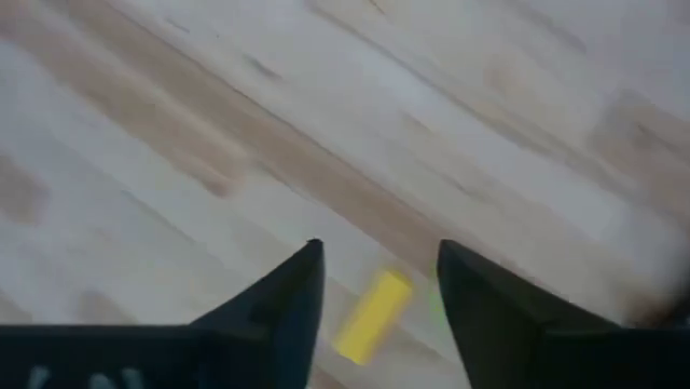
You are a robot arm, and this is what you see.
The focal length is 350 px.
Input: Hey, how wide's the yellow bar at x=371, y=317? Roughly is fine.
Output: 31mm
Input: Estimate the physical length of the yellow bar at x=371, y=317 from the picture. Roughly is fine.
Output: 76mm
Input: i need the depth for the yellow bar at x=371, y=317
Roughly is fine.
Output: 254mm
